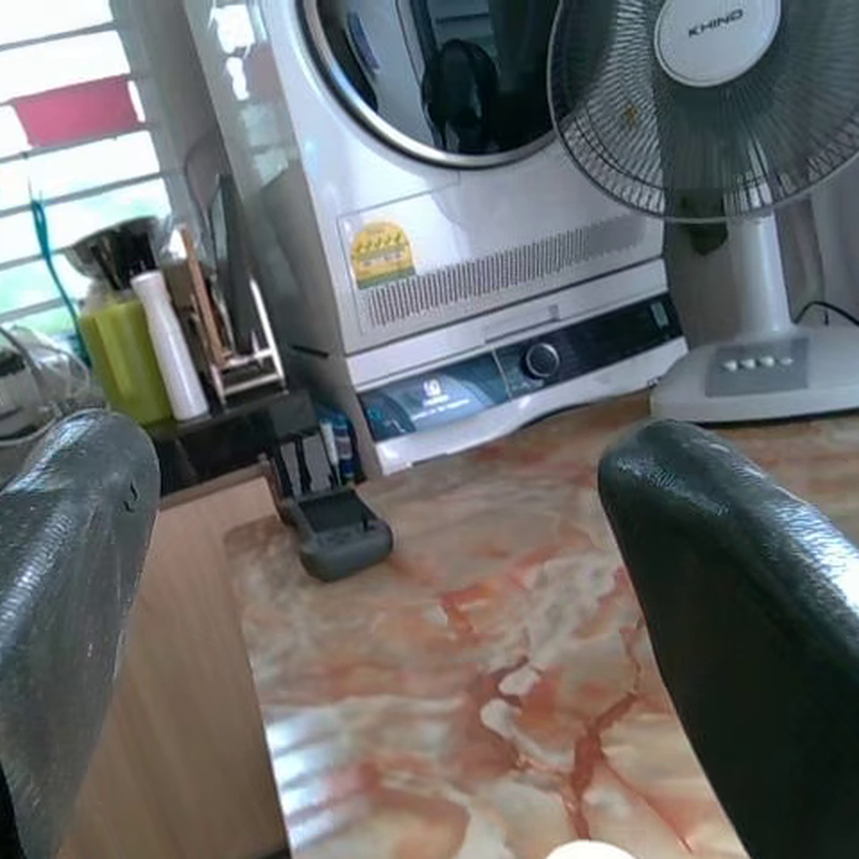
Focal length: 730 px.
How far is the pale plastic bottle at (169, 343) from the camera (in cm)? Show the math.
Physical span ~ 23.2 cm
Edges: (146, 272), (193, 418)
Span in pixels = sqrt((193 - 146)**2 + (418 - 272)**2) = 153 px
Distance = focal length * physical span / span in pixels = 730 * 23.2 / 153 = 110.7 cm
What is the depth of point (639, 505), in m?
0.095
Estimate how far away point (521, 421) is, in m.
1.037
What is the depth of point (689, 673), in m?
0.082
